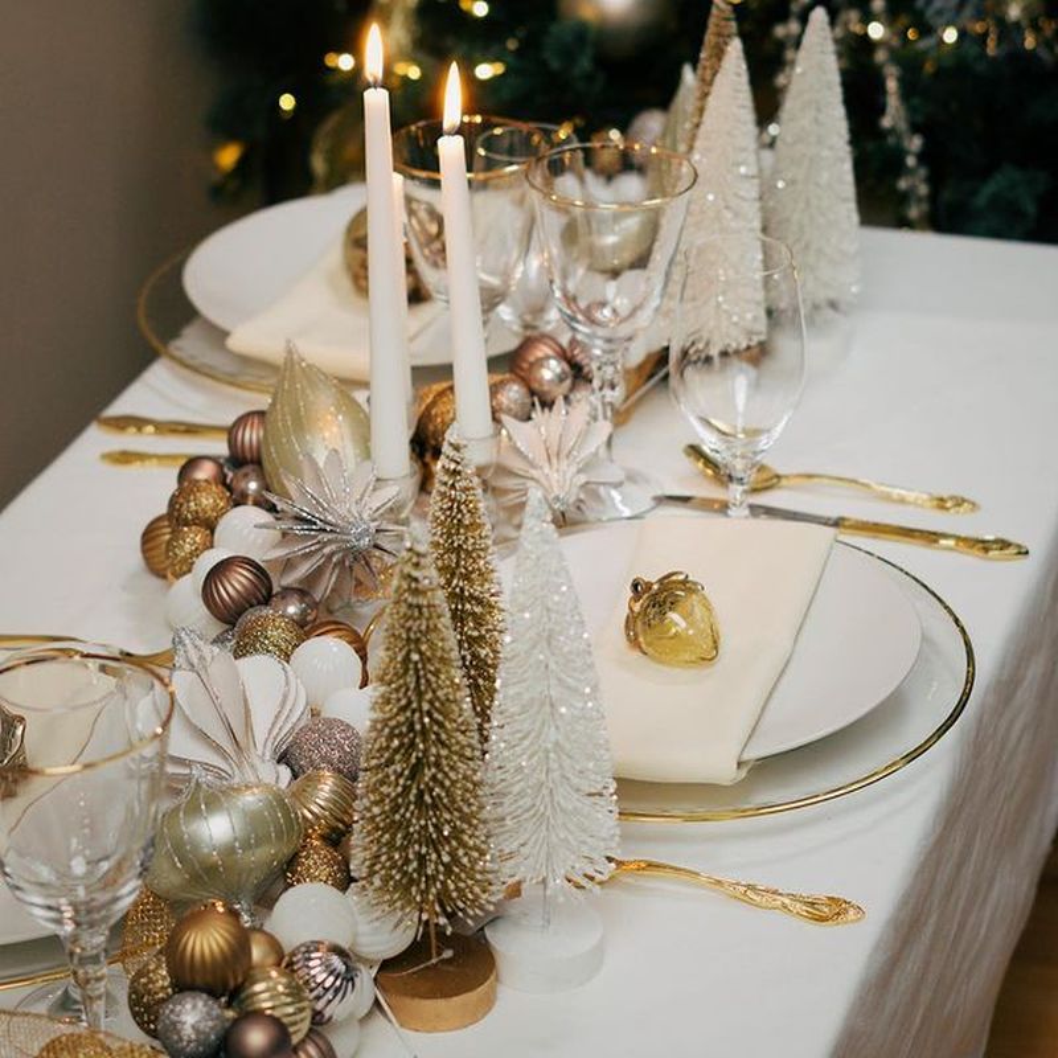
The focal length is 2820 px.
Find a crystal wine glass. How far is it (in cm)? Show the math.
Location: (611, 259)
Edge pixels: (606, 143), (619, 516)
Span in pixels = sqrt((619 - 606)^2 + (516 - 143)^2) = 373 px
Real span ≈ 21.6 cm
Depth = focal length * real span / span in pixels = 2820 * 21.6 / 373 = 163.3 cm
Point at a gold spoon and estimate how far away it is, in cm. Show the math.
Location: (832, 479)
Edge pixels: (684, 452), (977, 508)
Span in pixels = sqrt((977 - 684)^2 + (508 - 452)^2) = 298 px
Real span ≈ 18.0 cm
Depth = focal length * real span / span in pixels = 2820 * 18.0 / 298 = 170.3 cm
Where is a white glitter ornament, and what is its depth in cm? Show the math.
Location: (549, 729)
Edge pixels: (533, 491), (545, 915)
Span in pixels = sqrt((545 - 533)^2 + (915 - 491)^2) = 424 px
Real span ≈ 18.8 cm
Depth = focal length * real span / span in pixels = 2820 * 18.8 / 424 = 125.0 cm
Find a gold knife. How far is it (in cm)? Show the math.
Location: (868, 528)
Edge pixels: (656, 496), (1026, 554)
Span in pixels = sqrt((1026 - 656)^2 + (554 - 496)^2) = 375 px
Real span ≈ 21.6 cm
Depth = focal length * real span / span in pixels = 2820 * 21.6 / 375 = 162.4 cm
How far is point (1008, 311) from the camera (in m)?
1.954
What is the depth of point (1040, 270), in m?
2.024
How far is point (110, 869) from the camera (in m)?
1.190
